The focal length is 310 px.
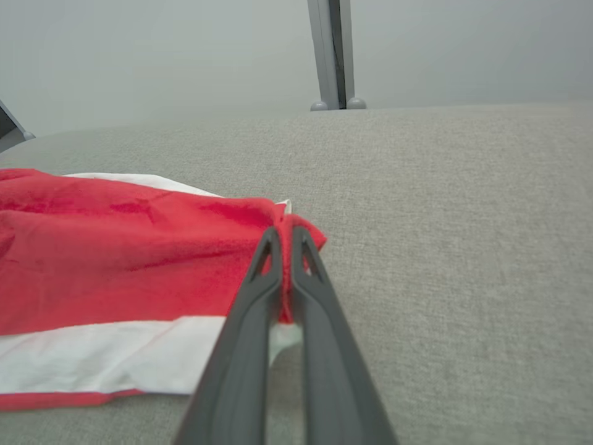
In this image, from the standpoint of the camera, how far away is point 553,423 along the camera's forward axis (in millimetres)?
115

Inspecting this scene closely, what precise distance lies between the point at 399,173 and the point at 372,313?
0.398ft

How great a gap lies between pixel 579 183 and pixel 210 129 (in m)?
0.36

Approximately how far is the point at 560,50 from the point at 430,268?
0.56m

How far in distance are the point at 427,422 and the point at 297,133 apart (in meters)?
0.27

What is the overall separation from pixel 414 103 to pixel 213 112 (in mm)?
455

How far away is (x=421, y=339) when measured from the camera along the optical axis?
5.76 inches

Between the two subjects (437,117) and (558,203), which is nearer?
(558,203)

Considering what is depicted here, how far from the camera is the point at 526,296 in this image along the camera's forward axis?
0.15 m

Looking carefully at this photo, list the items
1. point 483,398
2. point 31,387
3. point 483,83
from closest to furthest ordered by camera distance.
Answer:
1. point 483,398
2. point 31,387
3. point 483,83

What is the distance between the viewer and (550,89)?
20.28 inches

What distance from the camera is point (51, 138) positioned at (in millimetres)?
499

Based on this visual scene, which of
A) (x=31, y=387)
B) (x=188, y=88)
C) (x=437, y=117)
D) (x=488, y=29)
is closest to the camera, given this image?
(x=31, y=387)

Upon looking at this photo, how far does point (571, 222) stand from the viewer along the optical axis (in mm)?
177

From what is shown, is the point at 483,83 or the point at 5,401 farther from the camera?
the point at 483,83

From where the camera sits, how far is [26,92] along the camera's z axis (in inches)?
32.39

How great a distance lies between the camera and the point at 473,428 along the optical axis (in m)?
0.12

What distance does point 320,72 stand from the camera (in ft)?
1.96

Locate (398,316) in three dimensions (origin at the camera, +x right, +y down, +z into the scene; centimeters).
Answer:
(5.3, 4.8, 15.6)

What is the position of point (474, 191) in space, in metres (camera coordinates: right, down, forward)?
(0.122, -0.021, 0.207)

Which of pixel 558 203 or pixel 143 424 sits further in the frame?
pixel 558 203

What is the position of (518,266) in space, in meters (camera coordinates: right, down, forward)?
(0.121, 0.024, 0.163)

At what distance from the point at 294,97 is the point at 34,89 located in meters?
0.78
